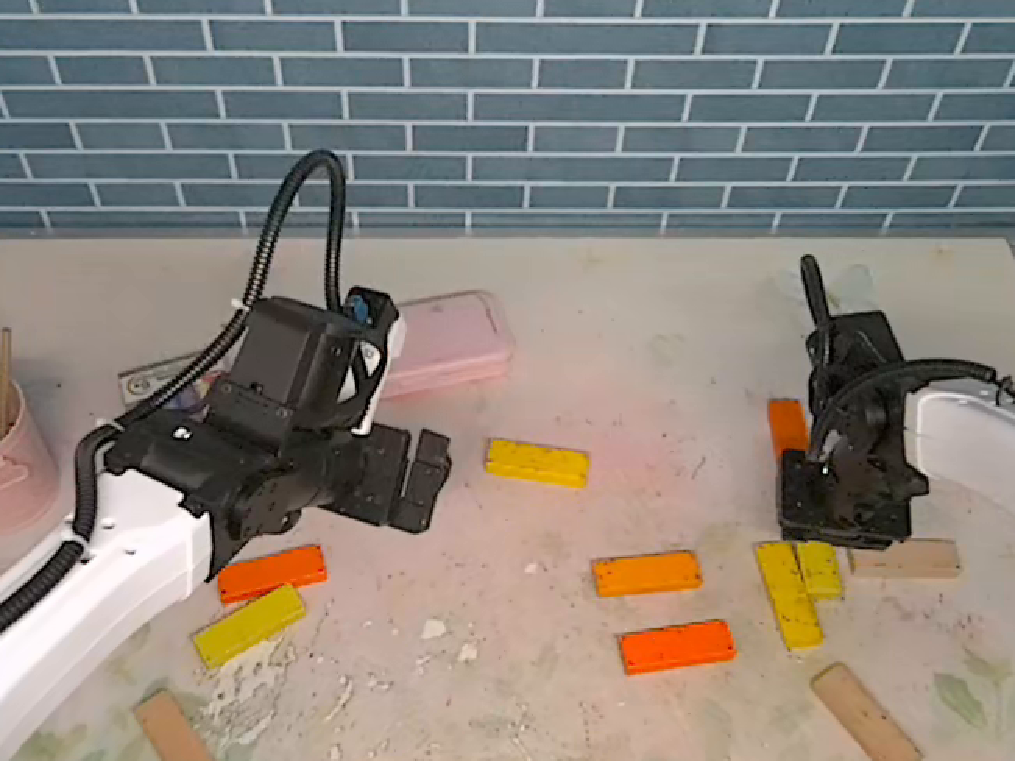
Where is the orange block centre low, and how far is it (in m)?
(685, 643), 0.935 m
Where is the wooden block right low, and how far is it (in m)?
(886, 746), 0.884 m
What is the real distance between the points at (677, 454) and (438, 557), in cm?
24.4
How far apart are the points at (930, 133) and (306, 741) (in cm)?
84.7
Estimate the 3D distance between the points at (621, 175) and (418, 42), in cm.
26.7
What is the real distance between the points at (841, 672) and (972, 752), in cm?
11.0
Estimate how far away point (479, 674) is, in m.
0.92
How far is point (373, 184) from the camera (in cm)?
122.1
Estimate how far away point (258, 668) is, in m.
0.93
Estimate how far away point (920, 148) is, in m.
1.19
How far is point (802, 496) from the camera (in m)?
0.91
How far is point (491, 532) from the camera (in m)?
1.01
